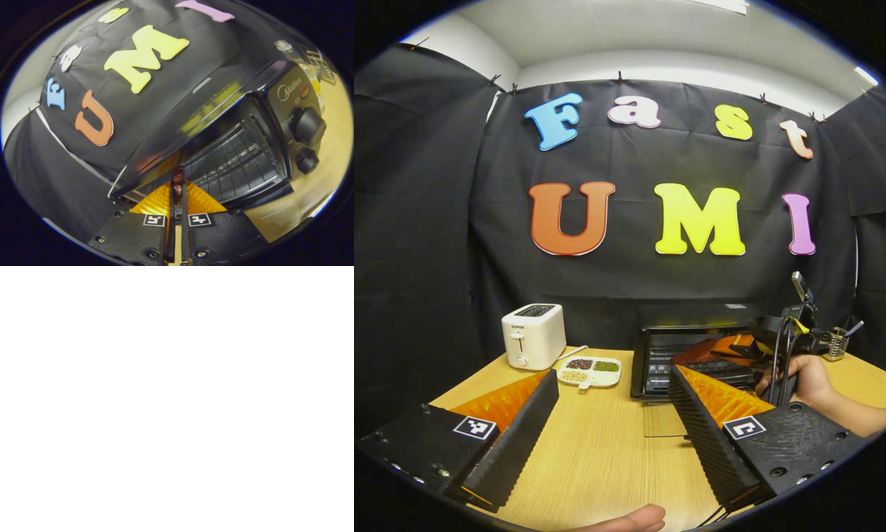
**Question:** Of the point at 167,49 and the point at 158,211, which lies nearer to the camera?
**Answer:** The point at 158,211.

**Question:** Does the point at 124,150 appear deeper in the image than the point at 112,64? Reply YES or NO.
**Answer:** YES.

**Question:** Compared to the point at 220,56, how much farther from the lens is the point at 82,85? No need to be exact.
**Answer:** 101 mm.

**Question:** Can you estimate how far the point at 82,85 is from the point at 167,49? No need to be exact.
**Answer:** 508 mm.

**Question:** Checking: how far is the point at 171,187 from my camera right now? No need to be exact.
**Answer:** 114 mm.

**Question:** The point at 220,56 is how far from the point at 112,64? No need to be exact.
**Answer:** 498 mm.

